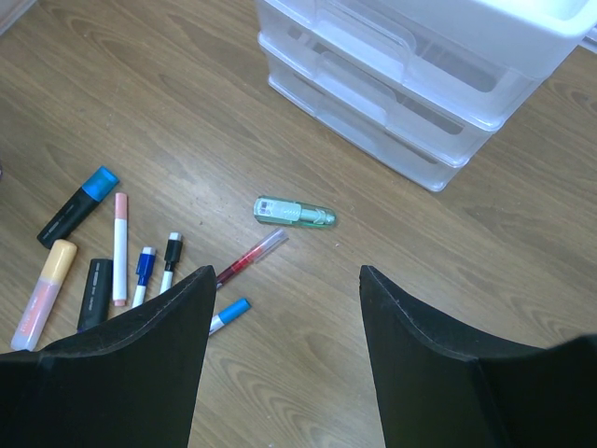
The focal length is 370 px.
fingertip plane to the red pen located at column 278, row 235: 6.2 inches
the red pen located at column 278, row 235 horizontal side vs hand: Left
